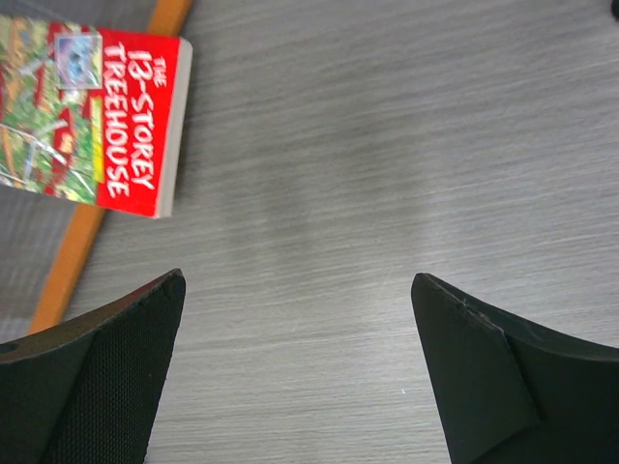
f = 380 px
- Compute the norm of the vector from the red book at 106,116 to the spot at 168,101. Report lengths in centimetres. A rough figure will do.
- Best guess: 5 cm.
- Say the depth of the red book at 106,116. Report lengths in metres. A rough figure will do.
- Roughly 0.28 m.
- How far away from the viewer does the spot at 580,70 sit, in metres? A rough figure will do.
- Close to 0.26 m.
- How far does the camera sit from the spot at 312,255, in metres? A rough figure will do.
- 0.31 m.
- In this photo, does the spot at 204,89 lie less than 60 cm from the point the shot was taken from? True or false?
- True
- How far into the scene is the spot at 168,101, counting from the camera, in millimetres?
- Roughly 268 mm.
